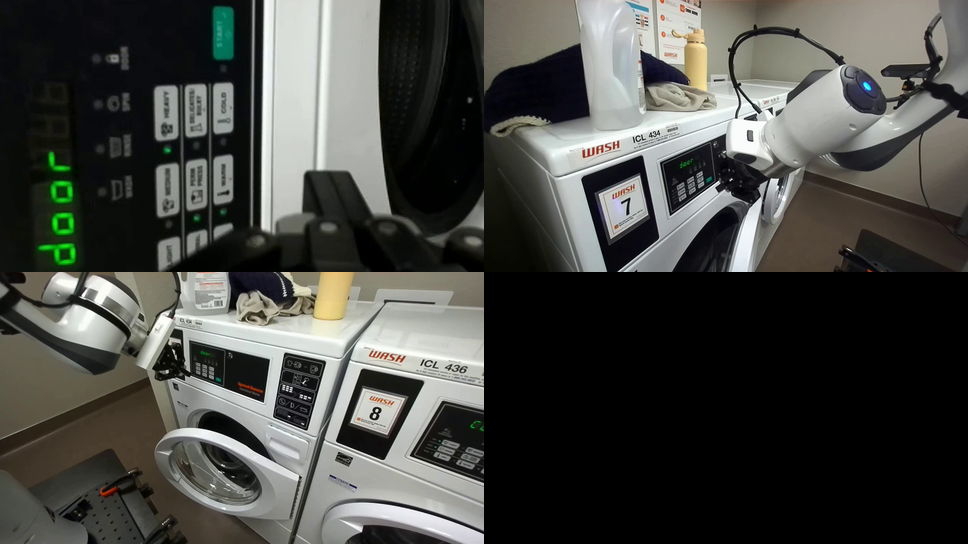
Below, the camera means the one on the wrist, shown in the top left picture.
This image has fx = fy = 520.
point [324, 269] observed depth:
4.0in
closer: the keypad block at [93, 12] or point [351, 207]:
point [351, 207]
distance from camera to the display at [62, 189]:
7.8in
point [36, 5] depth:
7.2in
